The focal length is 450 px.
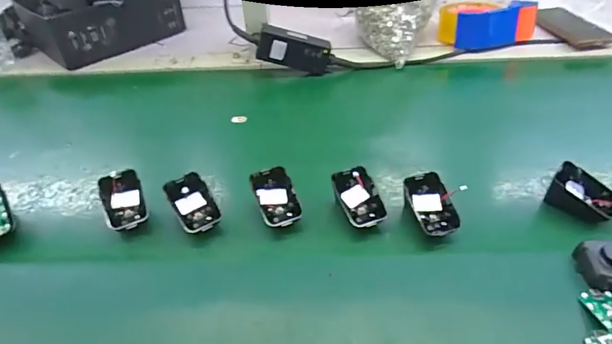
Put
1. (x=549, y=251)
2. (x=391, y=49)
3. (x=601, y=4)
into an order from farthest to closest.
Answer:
(x=601, y=4) → (x=391, y=49) → (x=549, y=251)

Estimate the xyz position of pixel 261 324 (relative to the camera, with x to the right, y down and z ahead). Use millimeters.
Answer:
(-39, 134, 392)

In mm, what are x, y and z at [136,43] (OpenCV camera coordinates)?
(-313, -239, 824)

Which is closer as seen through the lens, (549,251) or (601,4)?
(549,251)

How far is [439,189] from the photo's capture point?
48.2 centimetres

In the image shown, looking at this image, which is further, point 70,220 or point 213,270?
point 70,220

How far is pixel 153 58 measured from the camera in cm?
80.2

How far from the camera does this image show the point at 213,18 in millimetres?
890

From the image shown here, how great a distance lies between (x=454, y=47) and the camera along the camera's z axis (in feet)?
2.524

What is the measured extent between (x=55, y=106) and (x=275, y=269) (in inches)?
22.98

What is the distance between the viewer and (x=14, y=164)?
1.971ft

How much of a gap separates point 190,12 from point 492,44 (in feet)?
1.906

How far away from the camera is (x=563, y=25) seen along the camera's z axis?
83.9cm

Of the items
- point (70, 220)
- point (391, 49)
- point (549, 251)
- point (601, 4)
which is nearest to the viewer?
point (549, 251)

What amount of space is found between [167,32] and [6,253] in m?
0.513

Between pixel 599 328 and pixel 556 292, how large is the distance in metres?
0.044

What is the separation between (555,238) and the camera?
46.6 cm

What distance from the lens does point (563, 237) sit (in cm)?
46.5

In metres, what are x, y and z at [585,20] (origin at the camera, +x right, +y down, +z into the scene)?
(0.528, -0.286, 0.840)

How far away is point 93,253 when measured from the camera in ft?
1.563

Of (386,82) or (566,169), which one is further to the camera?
(386,82)

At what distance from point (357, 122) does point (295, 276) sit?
0.392 meters

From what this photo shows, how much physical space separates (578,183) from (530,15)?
38.5 centimetres
